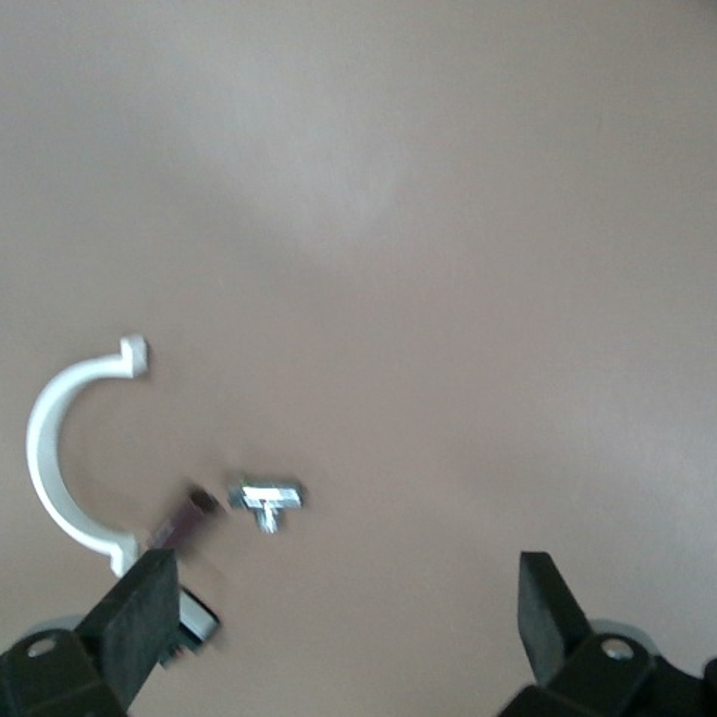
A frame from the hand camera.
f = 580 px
fingertips → the curved white plastic clamp at pixel <44, 454>: 17.1 inches
the small silver metal fitting at pixel <266, 499> left-right relation to gripper: Left
the small silver metal fitting at pixel <266, 499> forward separation from the fingertips along the approach axis: 11.9 inches
